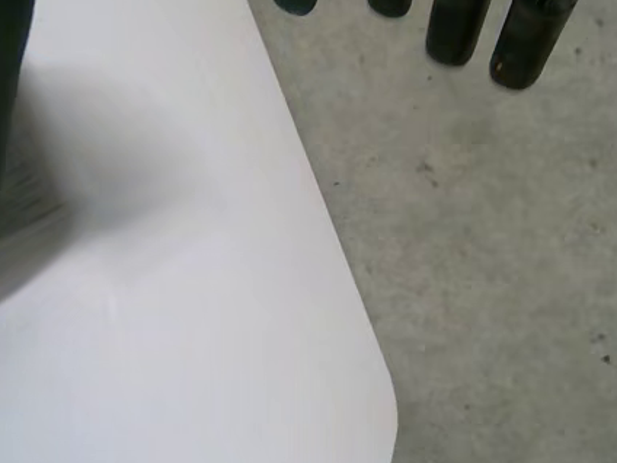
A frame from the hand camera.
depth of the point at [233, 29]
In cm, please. 49.1 cm
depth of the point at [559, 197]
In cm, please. 53.5 cm
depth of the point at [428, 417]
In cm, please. 63.4 cm
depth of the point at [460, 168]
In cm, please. 55.1 cm
